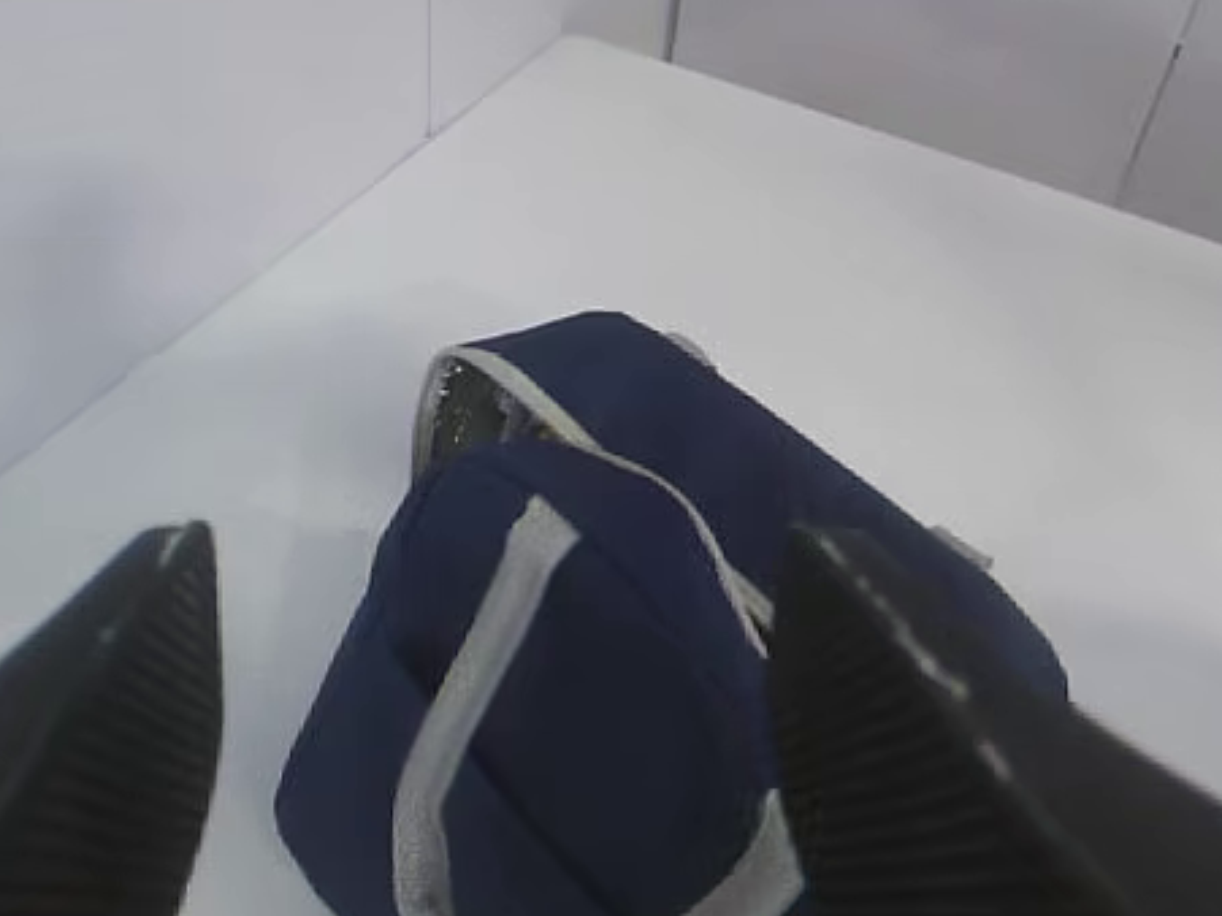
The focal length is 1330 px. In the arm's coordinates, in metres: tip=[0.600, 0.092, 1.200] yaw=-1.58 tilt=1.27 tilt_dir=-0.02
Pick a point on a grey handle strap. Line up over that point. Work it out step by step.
Grey handle strap: at (735, 914)
Spot straight below the gripper: below the picture
Offset right in the picture: about 0.070 m
Offset up in the picture: about 0.086 m
Picture right, in the arm's axes = (cos(yaw), sin(yaw)) = (cos(-1.58), sin(-1.58)) = (-0.009, -1.000)
Picture up, in the arm's axes = (-sin(yaw), cos(yaw)) = (1.000, -0.009)
Move = offset right * picture right + offset up * picture up = 0.070 * (-0.009, -1.000) + 0.086 * (1.000, -0.009) = (0.085, -0.071) m
Goal = tip + move = (0.600, 0.092) + (0.085, -0.071) = (0.685, 0.021) m
Distance to move = sqrt(0.085^2 + (-0.071)^2) = 0.111 m
Lined up before moving (within 0.02 m)? 0.111 >= 0.02, so no
